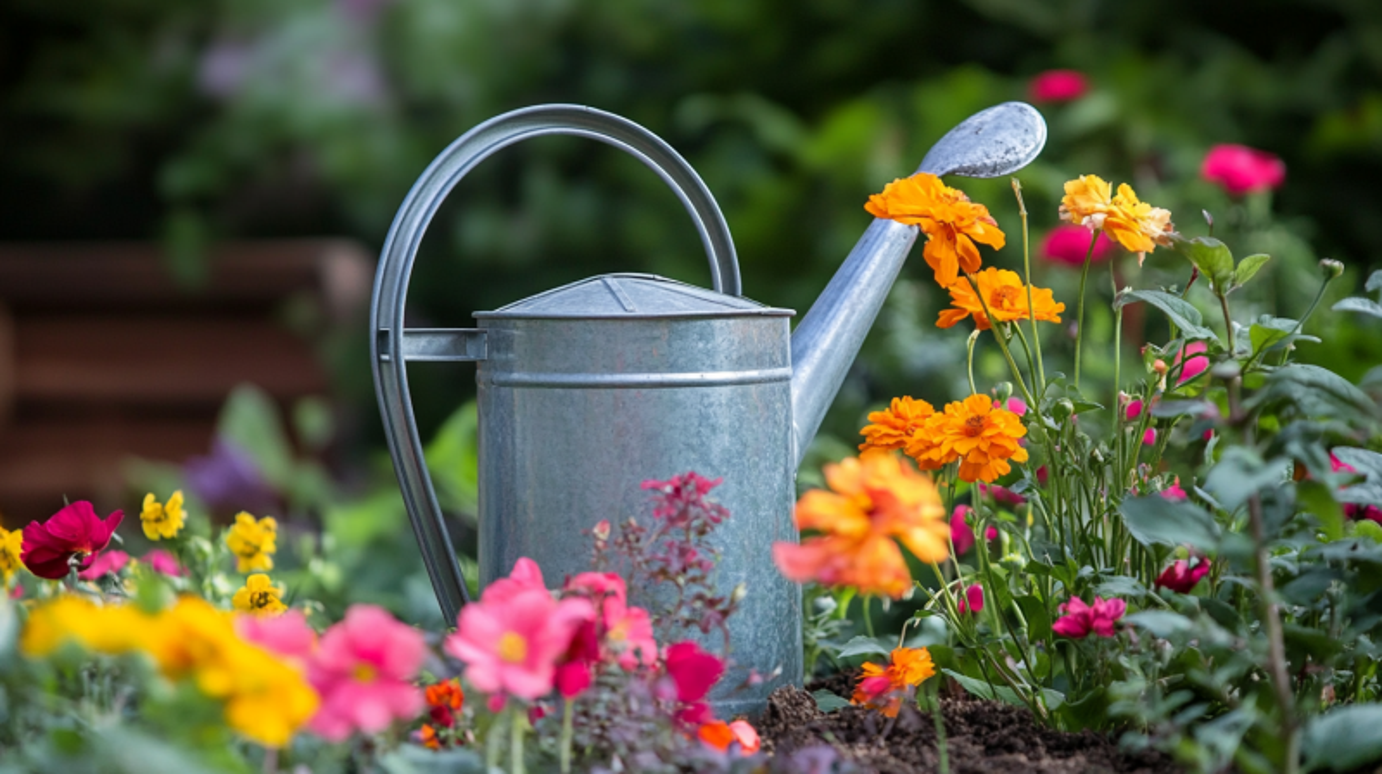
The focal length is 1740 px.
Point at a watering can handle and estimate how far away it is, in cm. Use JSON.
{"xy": [474, 341], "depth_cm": 101.4}
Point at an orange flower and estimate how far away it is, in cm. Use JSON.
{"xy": [866, 526], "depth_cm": 77.8}
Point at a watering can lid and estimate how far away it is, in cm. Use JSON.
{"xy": [631, 301], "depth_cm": 98.9}
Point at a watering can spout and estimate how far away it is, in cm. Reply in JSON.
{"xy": [885, 261], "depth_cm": 109.3}
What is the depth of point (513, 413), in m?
0.991
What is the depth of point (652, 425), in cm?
97.1
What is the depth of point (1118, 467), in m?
0.951
